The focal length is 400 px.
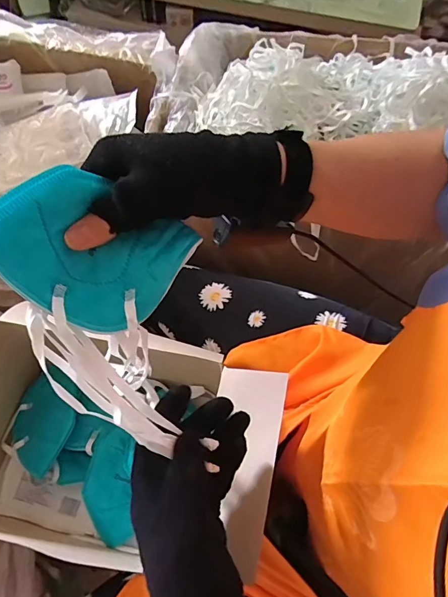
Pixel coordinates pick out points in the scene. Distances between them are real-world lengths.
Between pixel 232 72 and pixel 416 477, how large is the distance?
2.046 feet

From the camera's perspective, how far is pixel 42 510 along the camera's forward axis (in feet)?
1.53

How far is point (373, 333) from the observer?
52.9 centimetres

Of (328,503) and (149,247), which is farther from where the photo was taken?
(328,503)

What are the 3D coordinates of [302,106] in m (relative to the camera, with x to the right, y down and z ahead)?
(0.114, -0.286, 0.603)

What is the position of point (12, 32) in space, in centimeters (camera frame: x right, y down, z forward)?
(-39.1, -48.9, 71.8)

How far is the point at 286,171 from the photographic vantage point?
11.16 inches

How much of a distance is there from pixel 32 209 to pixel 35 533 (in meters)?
0.41

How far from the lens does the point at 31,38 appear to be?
0.72 meters

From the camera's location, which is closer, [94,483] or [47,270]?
[47,270]

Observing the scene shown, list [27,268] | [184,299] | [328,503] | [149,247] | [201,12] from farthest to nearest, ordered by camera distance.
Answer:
[201,12] > [184,299] > [328,503] > [149,247] > [27,268]

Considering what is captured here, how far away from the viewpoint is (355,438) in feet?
1.07

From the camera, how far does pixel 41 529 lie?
1.492 feet

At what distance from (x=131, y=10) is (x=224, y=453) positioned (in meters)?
1.25

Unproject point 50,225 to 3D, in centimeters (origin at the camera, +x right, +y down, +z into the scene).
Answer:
(-11.1, -4.7, 24.8)

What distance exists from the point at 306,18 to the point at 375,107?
23.66 inches

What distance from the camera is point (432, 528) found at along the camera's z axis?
0.22 m

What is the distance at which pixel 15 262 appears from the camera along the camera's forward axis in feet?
0.79

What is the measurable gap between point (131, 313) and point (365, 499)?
204 millimetres

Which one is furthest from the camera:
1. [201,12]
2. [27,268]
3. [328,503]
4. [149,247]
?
[201,12]

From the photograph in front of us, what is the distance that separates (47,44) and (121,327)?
2.337 feet

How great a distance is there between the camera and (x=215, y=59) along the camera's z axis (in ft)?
2.40
